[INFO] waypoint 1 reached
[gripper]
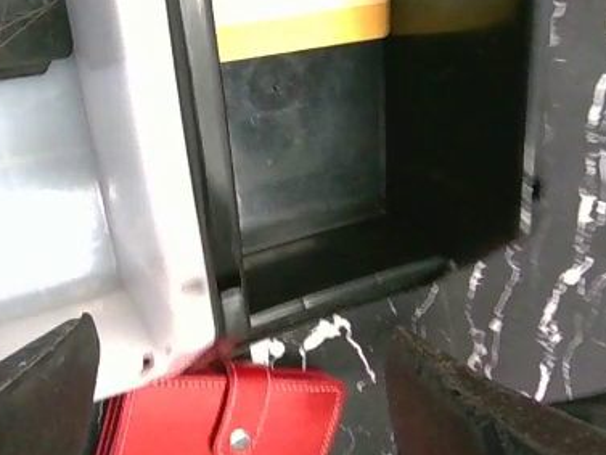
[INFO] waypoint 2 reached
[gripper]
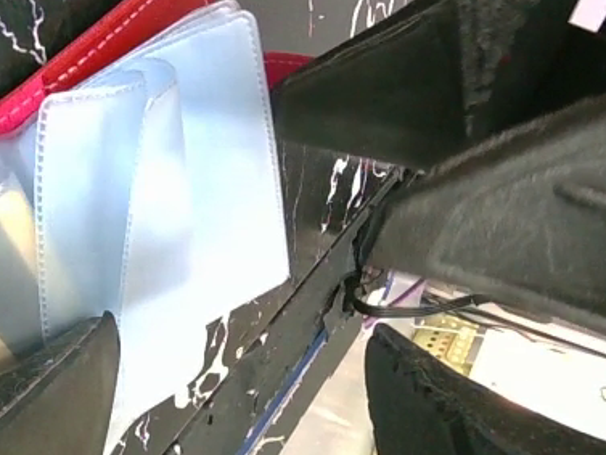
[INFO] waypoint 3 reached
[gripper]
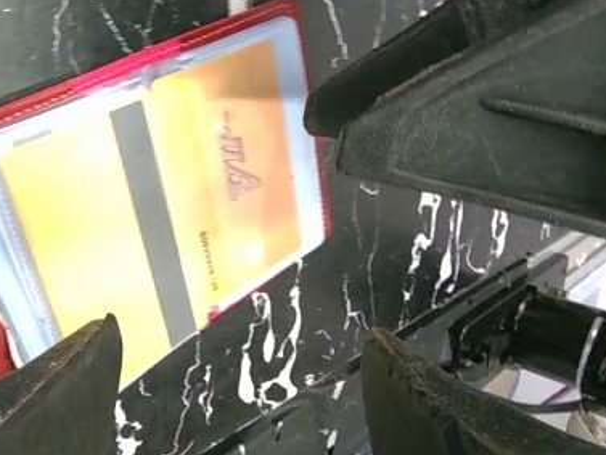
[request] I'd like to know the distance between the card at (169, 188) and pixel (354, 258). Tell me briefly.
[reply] Straight line: 5.4 inches.
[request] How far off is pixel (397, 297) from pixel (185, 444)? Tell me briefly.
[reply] Roughly 6.3 inches.
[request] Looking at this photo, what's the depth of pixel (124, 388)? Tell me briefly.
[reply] Approximately 8.1 inches.
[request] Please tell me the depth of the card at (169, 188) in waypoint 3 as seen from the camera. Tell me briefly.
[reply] Around 8.0 inches.
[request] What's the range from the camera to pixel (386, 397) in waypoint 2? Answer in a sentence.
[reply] It's about 4.9 inches away.
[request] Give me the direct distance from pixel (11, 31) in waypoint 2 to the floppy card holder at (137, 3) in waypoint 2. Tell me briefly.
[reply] About 1.2 inches, straight-line.
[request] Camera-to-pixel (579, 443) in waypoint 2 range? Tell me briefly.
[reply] Roughly 3.2 inches from the viewpoint.
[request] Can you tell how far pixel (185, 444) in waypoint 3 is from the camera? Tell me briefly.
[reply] Approximately 9.9 inches.
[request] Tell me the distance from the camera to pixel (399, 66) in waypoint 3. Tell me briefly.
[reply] Estimated at 7.6 inches.
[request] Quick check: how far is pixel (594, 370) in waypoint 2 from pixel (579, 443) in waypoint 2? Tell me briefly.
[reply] Straight line: 31.9 inches.
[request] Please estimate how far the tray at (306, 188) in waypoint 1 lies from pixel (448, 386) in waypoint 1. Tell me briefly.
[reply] About 6.6 inches.
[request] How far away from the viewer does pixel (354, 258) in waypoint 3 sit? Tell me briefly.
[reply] Around 12.6 inches.
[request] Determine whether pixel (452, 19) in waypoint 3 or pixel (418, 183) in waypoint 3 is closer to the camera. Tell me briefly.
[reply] Closer: pixel (418, 183) in waypoint 3
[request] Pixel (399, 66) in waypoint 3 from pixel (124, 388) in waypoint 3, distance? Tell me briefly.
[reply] About 5.3 inches.
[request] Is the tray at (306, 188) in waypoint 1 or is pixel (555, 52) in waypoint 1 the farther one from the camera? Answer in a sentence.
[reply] My answer is pixel (555, 52) in waypoint 1.
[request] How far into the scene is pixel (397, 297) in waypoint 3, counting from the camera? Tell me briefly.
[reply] 14.3 inches from the camera.
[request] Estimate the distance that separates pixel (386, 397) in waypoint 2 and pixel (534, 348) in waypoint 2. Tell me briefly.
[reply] Just about 29.9 inches.
